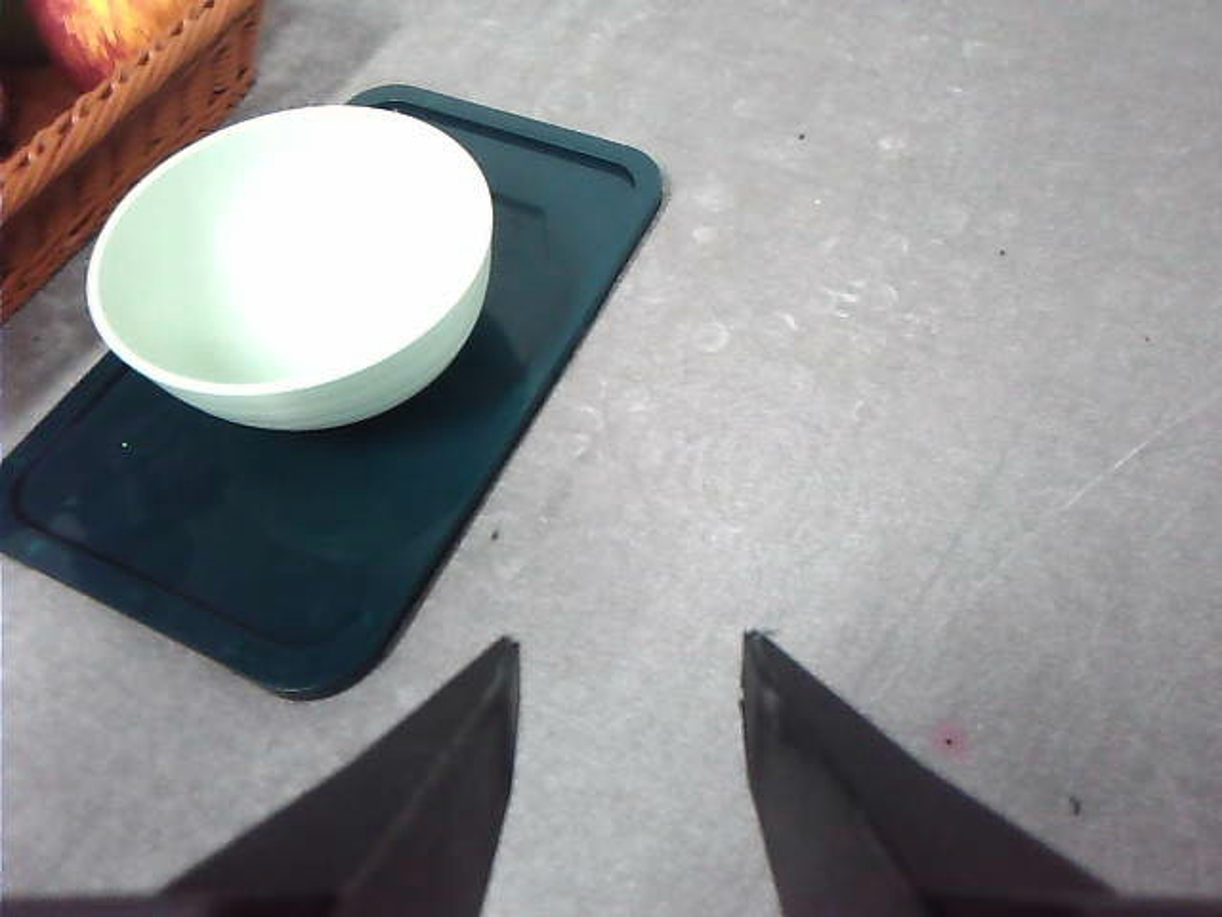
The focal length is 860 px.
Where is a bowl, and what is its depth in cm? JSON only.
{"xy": [287, 258], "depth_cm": 33.9}
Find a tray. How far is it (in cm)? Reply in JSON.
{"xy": [287, 554], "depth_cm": 29.2}
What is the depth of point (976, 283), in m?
0.35
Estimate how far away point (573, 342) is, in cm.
33.7
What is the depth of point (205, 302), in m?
0.32
